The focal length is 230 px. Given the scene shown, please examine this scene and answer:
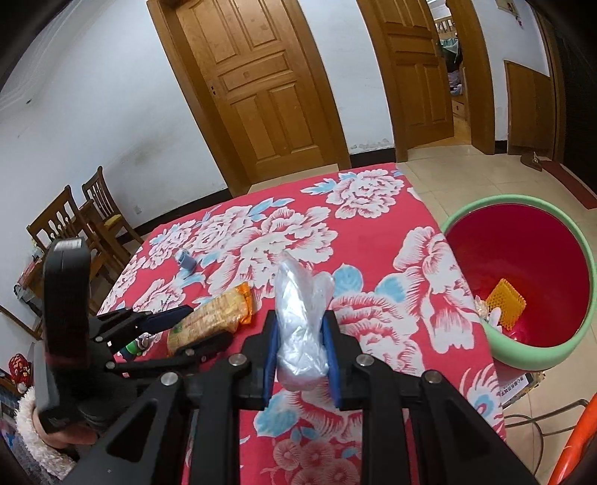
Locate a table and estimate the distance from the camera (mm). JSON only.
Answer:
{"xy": [373, 239], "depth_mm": 226}

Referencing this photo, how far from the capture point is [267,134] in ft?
5.255

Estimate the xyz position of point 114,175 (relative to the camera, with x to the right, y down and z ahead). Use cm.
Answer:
(-181.3, -83.1, 158.1)

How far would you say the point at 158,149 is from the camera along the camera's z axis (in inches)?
57.55

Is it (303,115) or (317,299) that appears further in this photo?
(303,115)

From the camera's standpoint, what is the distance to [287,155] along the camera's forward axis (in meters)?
1.722

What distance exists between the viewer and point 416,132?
1.544 m

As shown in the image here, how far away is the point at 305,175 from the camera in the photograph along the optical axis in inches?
67.53

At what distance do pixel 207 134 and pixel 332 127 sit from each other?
906 millimetres

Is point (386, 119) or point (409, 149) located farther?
point (409, 149)

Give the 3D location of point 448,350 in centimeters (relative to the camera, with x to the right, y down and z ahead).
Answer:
(10.3, 6.3, 12.5)

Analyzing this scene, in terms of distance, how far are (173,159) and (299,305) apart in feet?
6.405

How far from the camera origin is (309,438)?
0.371 feet

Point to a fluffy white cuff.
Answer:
(38, 443)

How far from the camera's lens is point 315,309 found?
4.37 inches

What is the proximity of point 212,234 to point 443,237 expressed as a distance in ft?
1.045

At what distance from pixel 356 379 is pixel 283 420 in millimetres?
91

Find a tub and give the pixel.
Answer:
(560, 354)

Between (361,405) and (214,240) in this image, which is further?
(214,240)

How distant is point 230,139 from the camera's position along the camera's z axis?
1628 mm
